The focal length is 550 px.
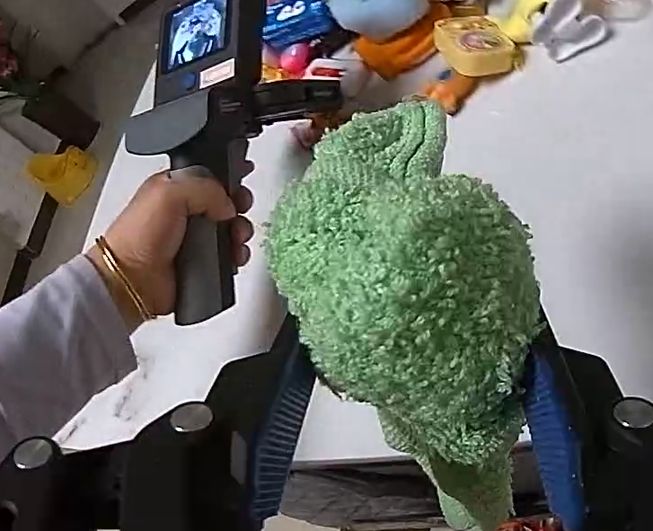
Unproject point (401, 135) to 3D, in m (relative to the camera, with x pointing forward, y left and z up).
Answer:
(0.123, -0.017, 0.030)

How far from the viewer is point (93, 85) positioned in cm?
353.2

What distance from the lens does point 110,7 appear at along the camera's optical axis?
3726 millimetres

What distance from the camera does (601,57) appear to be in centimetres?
32.1

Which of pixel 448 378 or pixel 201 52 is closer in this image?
pixel 448 378

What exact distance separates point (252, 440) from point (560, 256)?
24.8 centimetres

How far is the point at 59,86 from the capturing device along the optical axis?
4192 mm

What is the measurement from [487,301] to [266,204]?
14.92 inches

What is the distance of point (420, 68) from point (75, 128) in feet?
9.66

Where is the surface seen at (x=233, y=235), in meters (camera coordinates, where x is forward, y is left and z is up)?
(0.341, 0.058, 0.017)

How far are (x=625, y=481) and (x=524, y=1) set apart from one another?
363mm

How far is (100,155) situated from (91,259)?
2778 millimetres

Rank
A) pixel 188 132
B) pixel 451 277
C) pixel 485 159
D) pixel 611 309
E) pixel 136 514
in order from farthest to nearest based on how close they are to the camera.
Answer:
pixel 485 159 → pixel 188 132 → pixel 611 309 → pixel 451 277 → pixel 136 514

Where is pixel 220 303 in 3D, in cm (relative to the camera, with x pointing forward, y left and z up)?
(32.7, 6.3, -2.3)

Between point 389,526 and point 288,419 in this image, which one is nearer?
point 288,419

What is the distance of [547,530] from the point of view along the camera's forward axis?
2.399ft

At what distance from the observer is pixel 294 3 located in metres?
0.48

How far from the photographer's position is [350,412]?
0.33 m

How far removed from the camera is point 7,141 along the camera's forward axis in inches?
103.89

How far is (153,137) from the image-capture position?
12.70 inches

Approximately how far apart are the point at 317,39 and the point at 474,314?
1.492 ft

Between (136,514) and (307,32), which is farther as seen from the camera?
(307,32)

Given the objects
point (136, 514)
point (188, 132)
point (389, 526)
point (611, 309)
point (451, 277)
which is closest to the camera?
point (136, 514)
